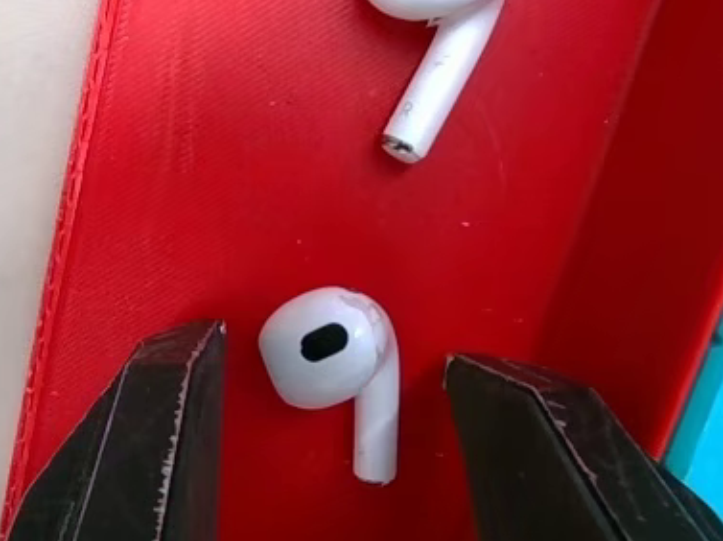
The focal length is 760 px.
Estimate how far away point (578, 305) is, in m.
0.103
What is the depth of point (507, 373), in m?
0.094
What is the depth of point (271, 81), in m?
0.097
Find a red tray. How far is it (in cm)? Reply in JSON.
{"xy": [572, 225], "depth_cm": 10.7}
